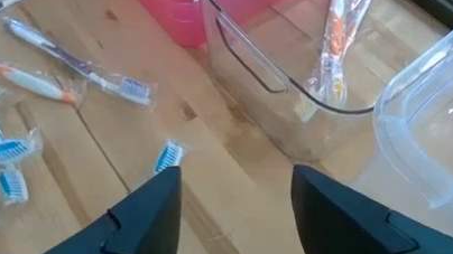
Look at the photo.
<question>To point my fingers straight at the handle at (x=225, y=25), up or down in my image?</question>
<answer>Shift up, then it points at the handle at (x=225, y=25).</answer>
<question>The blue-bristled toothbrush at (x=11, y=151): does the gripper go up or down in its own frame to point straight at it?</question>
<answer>In the gripper's own frame, pointing straight at the blue-bristled toothbrush at (x=11, y=151) requires the gripper to move down.</answer>
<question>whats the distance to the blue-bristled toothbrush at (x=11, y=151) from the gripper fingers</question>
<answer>roughly 0.237 meters</answer>
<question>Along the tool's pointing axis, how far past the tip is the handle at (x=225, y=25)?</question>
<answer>About 0.170 meters along the axis.</answer>
